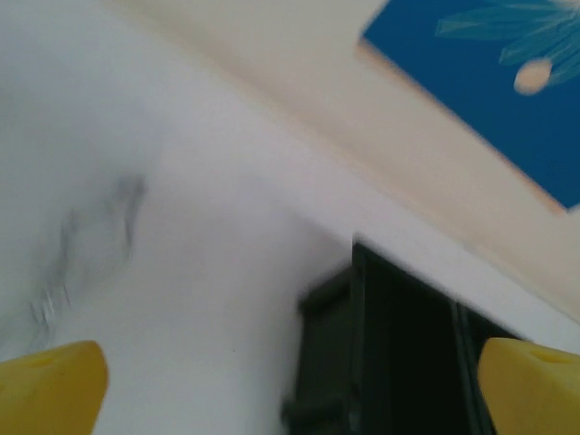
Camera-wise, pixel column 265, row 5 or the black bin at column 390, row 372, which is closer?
black bin at column 390, row 372
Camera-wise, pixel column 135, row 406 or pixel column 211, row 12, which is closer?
pixel column 135, row 406
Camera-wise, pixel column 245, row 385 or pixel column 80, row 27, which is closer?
pixel column 245, row 385
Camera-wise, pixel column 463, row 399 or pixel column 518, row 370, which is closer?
pixel column 518, row 370
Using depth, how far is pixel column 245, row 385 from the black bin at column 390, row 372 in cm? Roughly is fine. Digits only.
15
